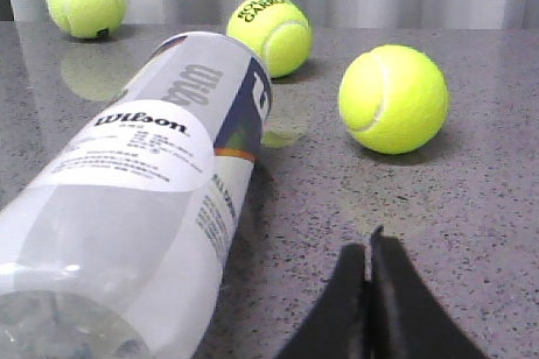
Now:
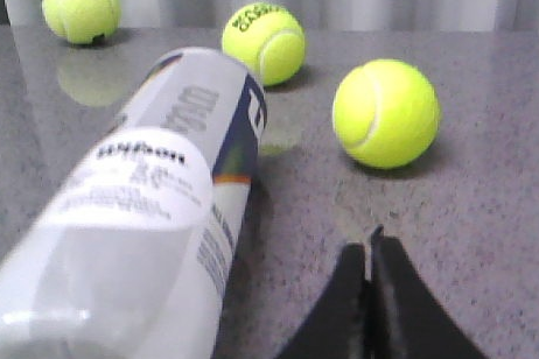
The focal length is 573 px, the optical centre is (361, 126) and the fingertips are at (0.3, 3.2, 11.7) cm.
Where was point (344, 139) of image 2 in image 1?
[351, 122]
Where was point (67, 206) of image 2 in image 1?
[61, 167]
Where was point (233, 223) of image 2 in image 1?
[236, 195]
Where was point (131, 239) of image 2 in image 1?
[127, 198]
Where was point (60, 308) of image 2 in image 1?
[48, 260]
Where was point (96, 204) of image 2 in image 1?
[91, 165]
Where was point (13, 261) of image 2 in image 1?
[3, 218]
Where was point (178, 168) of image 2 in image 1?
[178, 137]
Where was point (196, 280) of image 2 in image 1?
[195, 242]
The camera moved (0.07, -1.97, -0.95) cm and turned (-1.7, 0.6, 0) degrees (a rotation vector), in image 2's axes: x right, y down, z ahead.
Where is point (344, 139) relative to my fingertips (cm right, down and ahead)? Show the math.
Same point in image 1: (351, 122)
Lens distortion: small
Without the rotation = (351, 122) rotated by (1.7, -0.6, 0) degrees = (345, 105)
Disparity in y = 105 − 139 = -34 px
Pixels from centre = 105 − 126 = -21 px
Depth = (focal length × move down − pixels from centre × move ahead) ÷ disparity = (573 × (-1.97) − (-21) × (-0.95)) ÷ (-34) = (-1128.81 − 19.95) ÷ (-34) = -1148.76 ÷ (-34) = 33.8 cm
Right of the camera = (x − centre x) × depth ÷ focal length = (344 − 361) × 33.8 ÷ 573 = -1.0 cm
Down from the camera = (y − centre y) × depth ÷ focal length = (139 − 126) × 33.8 ÷ 573 = 0.8 cm
From the fingertips = (right, down, depth) − fingertips = (-1.0, 0.8, 33.8) − (0.3, 3.2, 11.7) = (-1.3, -2.4, 22.1) cm
Would the fingertips close on that exact spot? no
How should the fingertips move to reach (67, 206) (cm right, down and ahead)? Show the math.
Same point in image 1: (61, 167)
Lens distortion: small
Without the rotation = (61, 167) rotated by (1.7, -0.6, 0) degrees = (54, 150)
Disparity in y = 150 − 206 = -56 px
Pixels from centre = 150 − 126 = 24 px
Depth = (focal length × move down − pixels from centre × move ahead) ÷ disparity = (573 × (-1.97) − 24 × (-0.95)) ÷ (-56) = (-1128.81 − (-22.8)) ÷ (-56) = -1106.01 ÷ (-56) = 19.8 cm
Right of the camera = (x − centre x) × depth ÷ focal length = (67 − 361) × 19.8 ÷ 573 = -10.2 cm
Down from the camera = (y − centre y) × depth ÷ focal length = (206 − 126) × 19.8 ÷ 573 = 2.8 cm
From the fingertips = (right, down, depth) − fingertips = (-10.2, 2.8, 19.8) − (0.3, 3.2, 11.7) = (-10.5, -0.4, 8.1) cm
Would the fingertips close on that exact spot? no
